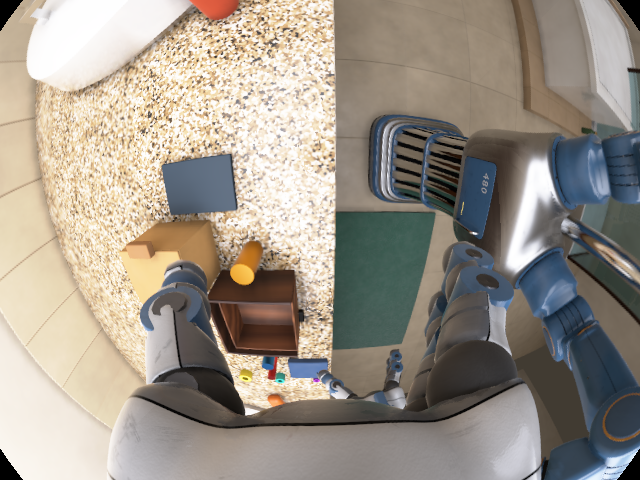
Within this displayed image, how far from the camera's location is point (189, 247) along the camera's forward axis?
0.29 meters

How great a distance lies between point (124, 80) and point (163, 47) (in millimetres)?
98

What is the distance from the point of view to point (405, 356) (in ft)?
6.62

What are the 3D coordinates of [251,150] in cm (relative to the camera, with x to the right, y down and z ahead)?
(-10.1, -13.2, 31.2)

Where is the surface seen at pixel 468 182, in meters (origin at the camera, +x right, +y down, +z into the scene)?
(0.372, -0.144, 0.481)

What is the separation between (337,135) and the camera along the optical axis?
1144mm

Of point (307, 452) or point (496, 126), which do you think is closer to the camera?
point (307, 452)

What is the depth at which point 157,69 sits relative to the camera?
0.773 ft

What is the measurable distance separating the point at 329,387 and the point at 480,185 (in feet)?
1.74

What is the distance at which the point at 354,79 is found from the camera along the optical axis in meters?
1.00

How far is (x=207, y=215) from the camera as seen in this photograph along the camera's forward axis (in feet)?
1.16

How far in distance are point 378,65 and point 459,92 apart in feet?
1.73

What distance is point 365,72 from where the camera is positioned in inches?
38.76

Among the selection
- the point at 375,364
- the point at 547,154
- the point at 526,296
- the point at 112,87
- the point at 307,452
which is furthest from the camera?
the point at 375,364

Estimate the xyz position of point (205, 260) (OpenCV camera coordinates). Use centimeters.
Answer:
(-18.4, 3.3, 33.7)

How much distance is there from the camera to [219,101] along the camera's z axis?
0.904 feet

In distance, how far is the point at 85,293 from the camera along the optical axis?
1.458ft

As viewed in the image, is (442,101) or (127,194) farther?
(442,101)

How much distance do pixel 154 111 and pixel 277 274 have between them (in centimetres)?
35.8

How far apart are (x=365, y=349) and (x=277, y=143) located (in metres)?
2.03

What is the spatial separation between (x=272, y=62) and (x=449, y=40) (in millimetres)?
1398

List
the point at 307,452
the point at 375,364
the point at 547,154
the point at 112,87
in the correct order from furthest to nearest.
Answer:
the point at 375,364 > the point at 547,154 > the point at 112,87 > the point at 307,452

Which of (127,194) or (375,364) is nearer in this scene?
(127,194)
